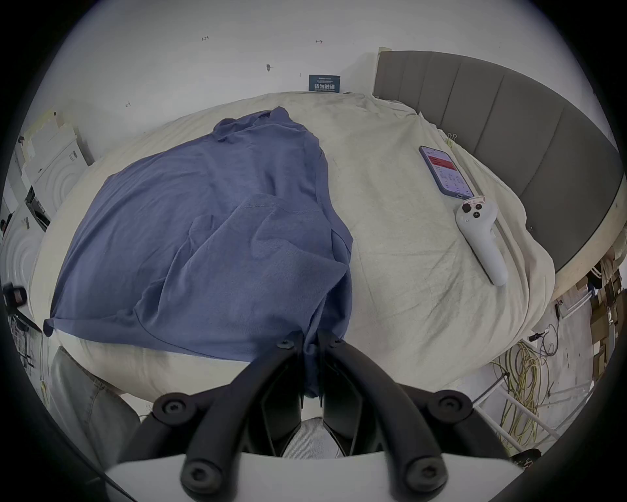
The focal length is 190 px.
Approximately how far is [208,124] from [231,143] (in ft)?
0.988

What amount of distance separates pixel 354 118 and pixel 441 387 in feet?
1.881

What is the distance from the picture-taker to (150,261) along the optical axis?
170 millimetres

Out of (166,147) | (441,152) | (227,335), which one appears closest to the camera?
(227,335)

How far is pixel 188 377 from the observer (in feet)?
0.391

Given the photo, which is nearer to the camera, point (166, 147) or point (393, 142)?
point (393, 142)

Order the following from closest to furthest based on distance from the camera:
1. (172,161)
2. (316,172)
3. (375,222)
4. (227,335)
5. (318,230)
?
(227,335), (318,230), (375,222), (316,172), (172,161)

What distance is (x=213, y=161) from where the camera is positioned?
0.281 m

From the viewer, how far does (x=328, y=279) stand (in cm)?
13.2

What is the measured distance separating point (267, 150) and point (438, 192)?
0.984 ft

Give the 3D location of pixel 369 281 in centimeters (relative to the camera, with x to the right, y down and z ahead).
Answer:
(5.4, 2.9, 17.3)

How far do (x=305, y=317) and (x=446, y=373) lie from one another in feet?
0.488

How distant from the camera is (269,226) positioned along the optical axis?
0.537ft

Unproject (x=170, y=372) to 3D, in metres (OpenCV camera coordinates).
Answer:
(-0.138, 0.117, 0.118)

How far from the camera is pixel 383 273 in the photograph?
17.7 cm

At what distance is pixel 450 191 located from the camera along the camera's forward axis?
0.835 feet

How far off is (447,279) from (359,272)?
0.106 meters

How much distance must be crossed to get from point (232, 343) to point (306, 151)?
283mm

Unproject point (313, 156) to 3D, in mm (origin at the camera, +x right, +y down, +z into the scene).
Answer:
(0, -146, 262)

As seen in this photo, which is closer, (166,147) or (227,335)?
(227,335)

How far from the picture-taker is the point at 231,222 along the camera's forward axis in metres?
0.161

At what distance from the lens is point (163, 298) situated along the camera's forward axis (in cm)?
13.4
